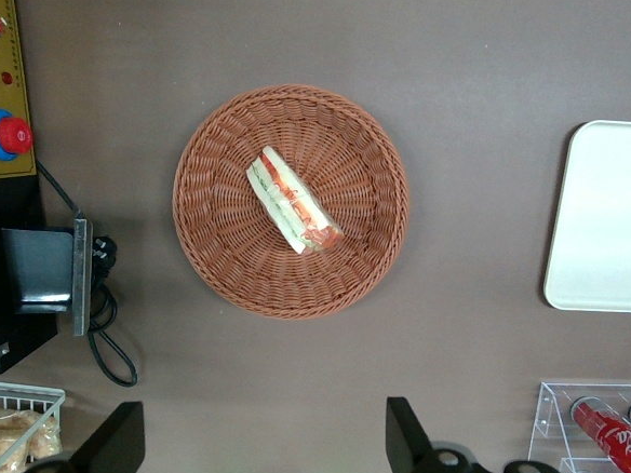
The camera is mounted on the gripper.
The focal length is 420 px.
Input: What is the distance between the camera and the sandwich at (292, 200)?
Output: 472mm
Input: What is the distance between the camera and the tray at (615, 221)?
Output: 572mm
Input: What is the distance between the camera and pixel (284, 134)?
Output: 542mm
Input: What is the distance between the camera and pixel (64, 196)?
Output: 575mm
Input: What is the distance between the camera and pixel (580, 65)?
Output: 531mm
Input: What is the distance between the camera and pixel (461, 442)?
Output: 654mm
